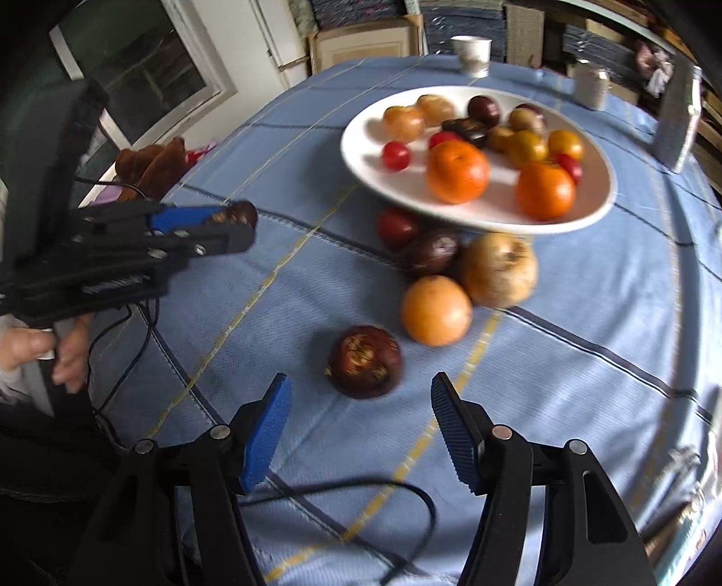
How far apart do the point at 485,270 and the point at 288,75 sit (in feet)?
5.463

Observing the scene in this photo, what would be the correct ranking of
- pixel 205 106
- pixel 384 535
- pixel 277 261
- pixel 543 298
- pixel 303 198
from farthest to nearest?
pixel 205 106 > pixel 303 198 > pixel 277 261 > pixel 543 298 > pixel 384 535

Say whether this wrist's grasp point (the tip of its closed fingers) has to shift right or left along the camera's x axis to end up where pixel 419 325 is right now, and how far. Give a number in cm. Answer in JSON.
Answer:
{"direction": "right", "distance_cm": 2.8}

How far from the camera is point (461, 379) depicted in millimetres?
145

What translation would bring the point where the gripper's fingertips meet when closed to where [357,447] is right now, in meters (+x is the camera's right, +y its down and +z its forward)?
(-0.004, 0.041, 0.011)

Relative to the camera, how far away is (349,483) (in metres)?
0.131

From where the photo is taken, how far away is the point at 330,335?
17.6 centimetres

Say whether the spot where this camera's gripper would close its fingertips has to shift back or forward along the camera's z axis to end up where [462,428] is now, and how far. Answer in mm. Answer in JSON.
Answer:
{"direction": "back", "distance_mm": 49}

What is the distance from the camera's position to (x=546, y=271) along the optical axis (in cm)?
16.1

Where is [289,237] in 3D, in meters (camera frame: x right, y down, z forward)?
(-0.063, -0.060, 0.229)

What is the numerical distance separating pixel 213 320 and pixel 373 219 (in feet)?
0.511

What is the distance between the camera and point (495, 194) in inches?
7.48

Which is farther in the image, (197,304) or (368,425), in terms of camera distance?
(197,304)

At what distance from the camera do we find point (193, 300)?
8.80 inches

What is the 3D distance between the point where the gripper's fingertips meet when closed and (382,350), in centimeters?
2.1

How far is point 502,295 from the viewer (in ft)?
0.443

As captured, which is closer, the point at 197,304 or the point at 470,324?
the point at 470,324

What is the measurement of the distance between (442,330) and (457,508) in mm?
98

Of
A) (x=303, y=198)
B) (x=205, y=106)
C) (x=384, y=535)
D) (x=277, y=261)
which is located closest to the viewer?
(x=384, y=535)

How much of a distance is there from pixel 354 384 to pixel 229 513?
99 mm

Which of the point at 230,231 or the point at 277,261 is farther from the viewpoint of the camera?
the point at 277,261

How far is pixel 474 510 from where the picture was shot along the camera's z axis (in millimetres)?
108

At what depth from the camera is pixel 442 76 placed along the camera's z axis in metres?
0.367

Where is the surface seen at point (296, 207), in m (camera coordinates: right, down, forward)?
(-0.063, -0.095, 0.246)

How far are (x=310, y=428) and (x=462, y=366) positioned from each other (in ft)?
0.310

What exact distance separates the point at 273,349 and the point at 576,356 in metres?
0.197

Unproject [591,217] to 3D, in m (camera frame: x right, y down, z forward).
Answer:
(0.152, -0.059, 0.131)
